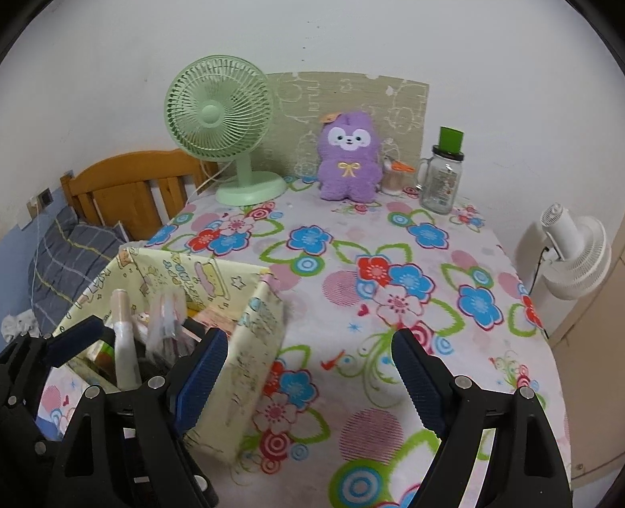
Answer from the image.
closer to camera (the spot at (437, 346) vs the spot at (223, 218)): The spot at (437, 346)
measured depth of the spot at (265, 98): 0.364 m
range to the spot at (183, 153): 0.600 m
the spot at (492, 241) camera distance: 0.411 m
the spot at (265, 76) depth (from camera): 0.336 m
